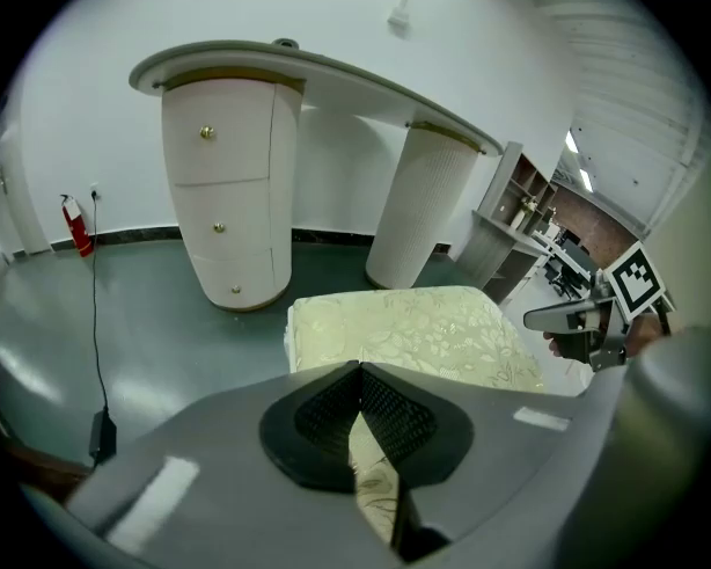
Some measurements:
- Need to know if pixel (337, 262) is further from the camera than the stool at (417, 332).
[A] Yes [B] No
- [A]
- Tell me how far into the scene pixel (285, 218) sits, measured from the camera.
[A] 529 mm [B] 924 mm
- [A]
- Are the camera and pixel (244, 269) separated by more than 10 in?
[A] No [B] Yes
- [B]
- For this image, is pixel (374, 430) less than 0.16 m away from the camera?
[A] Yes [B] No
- [A]
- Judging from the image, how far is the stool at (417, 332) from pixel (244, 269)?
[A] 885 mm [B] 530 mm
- [B]
